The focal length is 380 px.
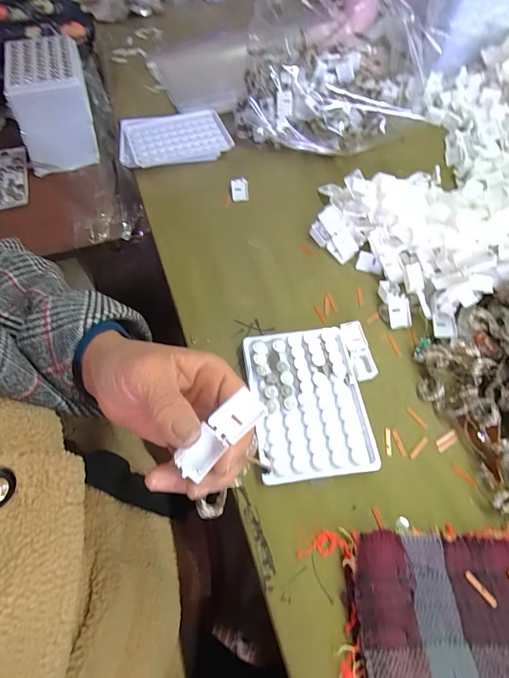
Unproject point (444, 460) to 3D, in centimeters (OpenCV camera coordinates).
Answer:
(15.6, 9.9, 31.4)

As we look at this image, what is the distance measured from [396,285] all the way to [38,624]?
38.4 cm

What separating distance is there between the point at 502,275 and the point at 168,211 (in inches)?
14.13

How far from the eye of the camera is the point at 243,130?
51.4cm

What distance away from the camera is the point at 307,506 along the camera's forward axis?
295mm

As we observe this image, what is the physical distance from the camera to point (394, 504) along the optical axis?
0.973 ft

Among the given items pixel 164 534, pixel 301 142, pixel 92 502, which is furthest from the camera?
pixel 301 142

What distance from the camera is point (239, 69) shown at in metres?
0.554

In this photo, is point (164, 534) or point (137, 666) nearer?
point (137, 666)

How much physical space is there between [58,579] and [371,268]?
369 mm

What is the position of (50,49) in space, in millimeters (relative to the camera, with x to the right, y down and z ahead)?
(-281, -400, 512)

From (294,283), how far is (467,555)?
0.270 metres

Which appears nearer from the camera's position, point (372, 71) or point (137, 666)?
point (137, 666)

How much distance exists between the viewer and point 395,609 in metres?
0.250

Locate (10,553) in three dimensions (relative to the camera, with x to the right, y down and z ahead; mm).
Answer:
(-124, 109, 193)

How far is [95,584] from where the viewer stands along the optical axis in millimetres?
276

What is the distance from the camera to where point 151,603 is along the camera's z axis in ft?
1.067

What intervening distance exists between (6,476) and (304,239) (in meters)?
0.346

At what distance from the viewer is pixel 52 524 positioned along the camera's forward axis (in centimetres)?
21.4

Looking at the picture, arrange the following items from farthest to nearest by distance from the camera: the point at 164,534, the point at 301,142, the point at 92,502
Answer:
the point at 301,142
the point at 164,534
the point at 92,502

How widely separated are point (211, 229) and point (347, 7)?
1.002ft

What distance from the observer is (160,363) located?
0.736ft

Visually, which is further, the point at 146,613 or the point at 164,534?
the point at 164,534
